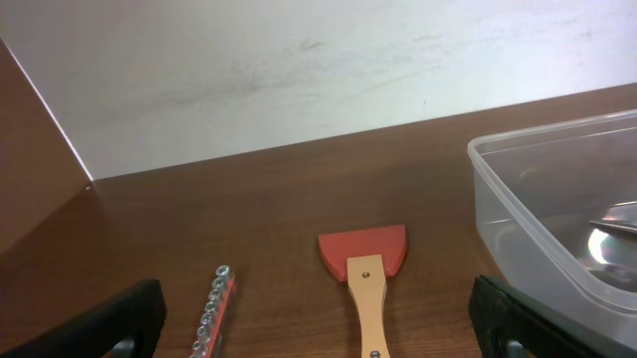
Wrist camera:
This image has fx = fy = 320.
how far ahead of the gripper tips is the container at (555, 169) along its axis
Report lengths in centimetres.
20.7 cm
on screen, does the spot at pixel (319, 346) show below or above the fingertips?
below
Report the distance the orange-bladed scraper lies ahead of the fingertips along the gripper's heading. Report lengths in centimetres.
19.3 cm
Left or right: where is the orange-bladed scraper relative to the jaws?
right
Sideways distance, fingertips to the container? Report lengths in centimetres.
right: 22.4 cm
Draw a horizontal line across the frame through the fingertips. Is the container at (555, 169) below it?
no
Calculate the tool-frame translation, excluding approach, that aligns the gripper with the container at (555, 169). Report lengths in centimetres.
right: 22.4 cm / down: 5.3 cm
